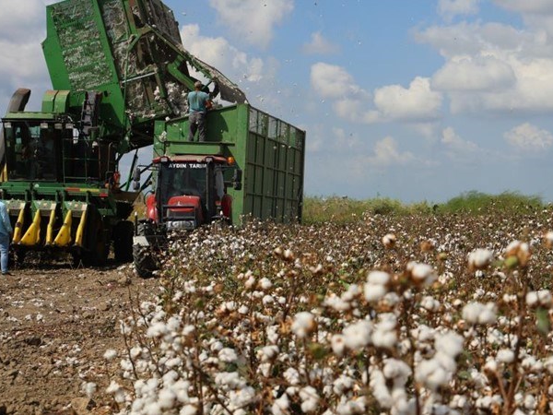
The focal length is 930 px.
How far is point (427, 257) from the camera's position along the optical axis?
687cm

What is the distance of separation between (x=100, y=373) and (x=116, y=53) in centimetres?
1212

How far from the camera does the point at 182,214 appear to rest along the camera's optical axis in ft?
46.4

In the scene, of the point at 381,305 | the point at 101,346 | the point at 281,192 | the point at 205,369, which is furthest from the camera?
the point at 281,192

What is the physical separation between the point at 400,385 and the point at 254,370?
5.41 ft

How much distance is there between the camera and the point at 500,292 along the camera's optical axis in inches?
201

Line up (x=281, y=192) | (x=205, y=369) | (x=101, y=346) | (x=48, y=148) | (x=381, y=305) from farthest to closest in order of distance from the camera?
(x=281, y=192) > (x=48, y=148) > (x=101, y=346) > (x=205, y=369) > (x=381, y=305)

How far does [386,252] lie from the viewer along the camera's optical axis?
7.21m

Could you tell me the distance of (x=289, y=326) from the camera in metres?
3.63

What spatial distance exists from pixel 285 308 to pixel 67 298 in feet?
29.0

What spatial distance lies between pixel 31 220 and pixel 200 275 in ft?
34.8

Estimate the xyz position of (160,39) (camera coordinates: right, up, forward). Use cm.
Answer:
(-224, 325, 1805)

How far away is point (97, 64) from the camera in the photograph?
59.9 ft

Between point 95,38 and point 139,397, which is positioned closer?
point 139,397

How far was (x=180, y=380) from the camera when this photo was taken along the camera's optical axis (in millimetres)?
3603

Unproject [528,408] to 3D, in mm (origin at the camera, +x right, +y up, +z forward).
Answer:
(802, -638, 2976)

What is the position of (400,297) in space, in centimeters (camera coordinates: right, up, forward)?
(33, -24, 252)

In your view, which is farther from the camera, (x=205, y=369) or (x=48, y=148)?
(x=48, y=148)

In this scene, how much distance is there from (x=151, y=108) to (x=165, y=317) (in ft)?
44.5

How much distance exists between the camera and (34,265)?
17.0 m

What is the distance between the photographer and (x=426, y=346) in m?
2.76

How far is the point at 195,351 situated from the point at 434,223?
921 centimetres

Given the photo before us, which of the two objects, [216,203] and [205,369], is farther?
[216,203]
